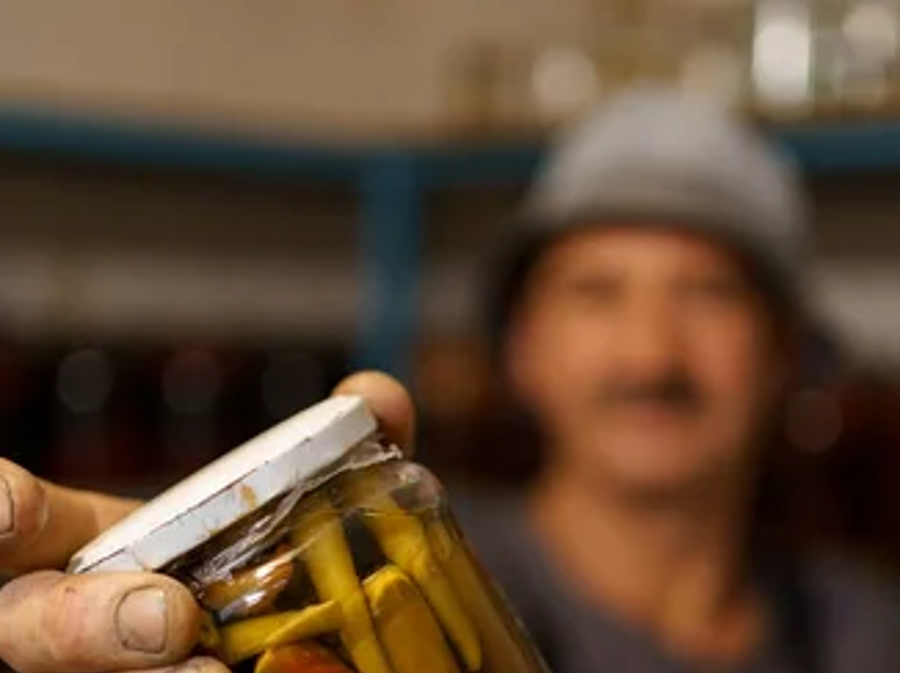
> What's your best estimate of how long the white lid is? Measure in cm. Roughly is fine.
Roughly 7 cm at its longest.
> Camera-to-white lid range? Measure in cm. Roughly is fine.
The depth is 55 cm.
